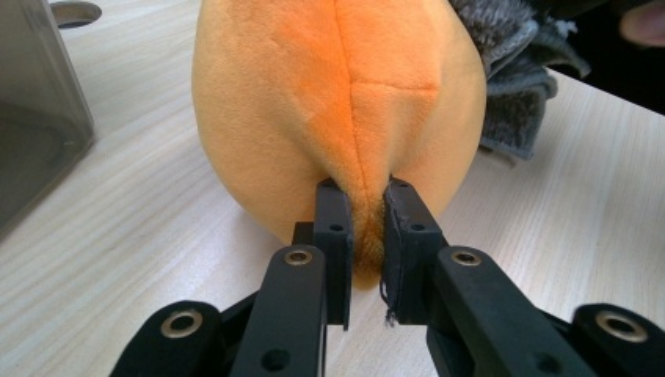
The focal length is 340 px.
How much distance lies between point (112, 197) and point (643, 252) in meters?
0.29

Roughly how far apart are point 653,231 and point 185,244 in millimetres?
265

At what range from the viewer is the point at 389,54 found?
0.09 metres

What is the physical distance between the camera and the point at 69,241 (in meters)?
0.16

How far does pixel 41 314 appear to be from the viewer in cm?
13.6

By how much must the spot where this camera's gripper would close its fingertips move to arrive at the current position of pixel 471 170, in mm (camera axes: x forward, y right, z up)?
(105, 80, 19)

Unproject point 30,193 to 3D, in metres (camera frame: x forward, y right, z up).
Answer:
(0.165, -0.148, -0.003)

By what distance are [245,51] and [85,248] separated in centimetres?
12.9

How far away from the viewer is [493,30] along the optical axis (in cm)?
14.1

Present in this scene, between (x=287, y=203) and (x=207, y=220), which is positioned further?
(x=207, y=220)

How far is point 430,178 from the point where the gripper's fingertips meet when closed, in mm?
25

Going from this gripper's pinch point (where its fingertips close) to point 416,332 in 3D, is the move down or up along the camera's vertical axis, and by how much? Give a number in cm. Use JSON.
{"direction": "down", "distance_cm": 5.6}

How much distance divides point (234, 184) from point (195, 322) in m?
0.06

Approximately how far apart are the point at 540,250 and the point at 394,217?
0.14m

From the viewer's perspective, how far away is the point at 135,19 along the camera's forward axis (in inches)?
11.21

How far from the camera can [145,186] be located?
0.592 feet

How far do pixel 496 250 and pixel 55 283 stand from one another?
0.21 m

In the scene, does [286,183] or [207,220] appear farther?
[207,220]

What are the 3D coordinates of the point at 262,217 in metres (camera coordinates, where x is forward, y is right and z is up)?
(0.118, -0.024, -0.010)

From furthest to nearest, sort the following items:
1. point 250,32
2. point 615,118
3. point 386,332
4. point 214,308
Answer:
point 615,118 > point 386,332 > point 250,32 > point 214,308

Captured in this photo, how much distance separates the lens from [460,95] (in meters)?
0.10

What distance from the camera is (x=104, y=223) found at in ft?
0.54

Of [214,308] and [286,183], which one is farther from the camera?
[286,183]

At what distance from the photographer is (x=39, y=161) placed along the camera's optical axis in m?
0.17

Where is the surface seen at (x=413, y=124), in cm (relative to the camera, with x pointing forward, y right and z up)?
(9.4, 2.2, 1.8)

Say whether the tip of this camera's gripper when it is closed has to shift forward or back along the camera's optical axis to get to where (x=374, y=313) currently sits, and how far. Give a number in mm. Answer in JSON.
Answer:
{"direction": "forward", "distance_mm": 39}

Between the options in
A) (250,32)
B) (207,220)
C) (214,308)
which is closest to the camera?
(214,308)
